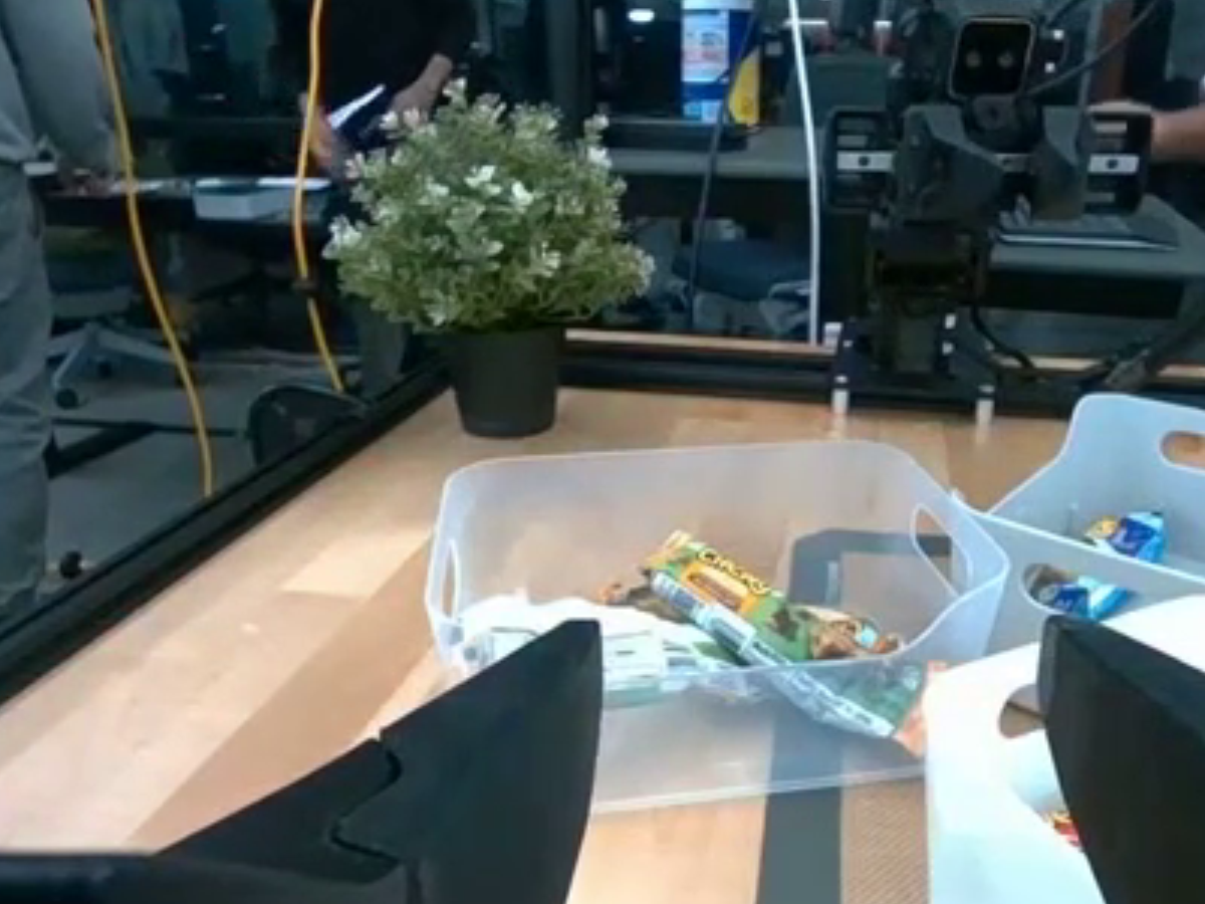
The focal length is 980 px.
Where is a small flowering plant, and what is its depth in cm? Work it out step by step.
Location: (480, 248)
Edge pixels: (354, 186), (647, 256)
Apparent size = √((647 - 354)² + (256 - 186)²) = 301 px
True size ≈ 19.1 cm
Distance = focal length · true size / apparent size = 980 · 19.1 / 301 = 62.2 cm
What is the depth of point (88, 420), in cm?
327.2
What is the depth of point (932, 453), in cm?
66.8
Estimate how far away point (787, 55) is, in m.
1.368
